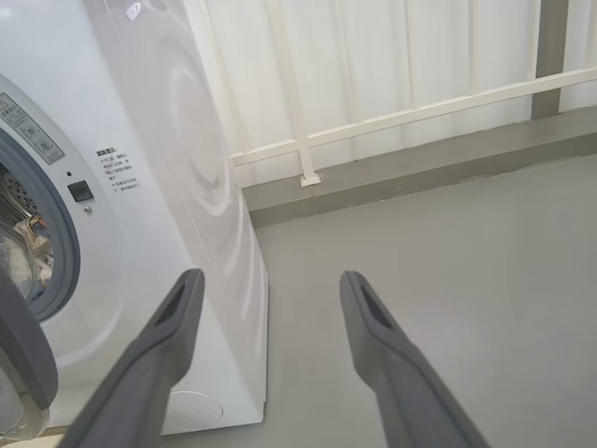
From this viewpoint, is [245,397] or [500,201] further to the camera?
[500,201]

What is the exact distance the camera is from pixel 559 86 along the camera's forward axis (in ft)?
3.723

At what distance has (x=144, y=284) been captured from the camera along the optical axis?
396 millimetres

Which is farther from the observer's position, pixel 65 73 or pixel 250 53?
pixel 250 53

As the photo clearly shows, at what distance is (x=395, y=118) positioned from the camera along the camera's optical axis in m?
1.100

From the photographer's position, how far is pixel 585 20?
105.6 cm

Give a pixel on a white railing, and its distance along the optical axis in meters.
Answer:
[410, 105], 1.143 meters

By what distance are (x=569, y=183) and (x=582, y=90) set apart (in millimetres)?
507

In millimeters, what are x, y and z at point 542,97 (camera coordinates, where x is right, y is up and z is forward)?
(827, 432, 1226)

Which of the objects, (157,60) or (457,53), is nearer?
(157,60)

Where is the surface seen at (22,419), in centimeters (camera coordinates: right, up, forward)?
(-24.1, -17.2, 26.8)

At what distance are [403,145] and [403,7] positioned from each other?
43.6 centimetres

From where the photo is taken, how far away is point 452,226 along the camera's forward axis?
0.913 metres

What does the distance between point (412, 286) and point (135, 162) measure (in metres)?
0.626

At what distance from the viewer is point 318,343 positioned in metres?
0.679

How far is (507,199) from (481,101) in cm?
36.0

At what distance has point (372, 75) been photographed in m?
1.087

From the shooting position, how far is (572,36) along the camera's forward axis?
1.076 metres
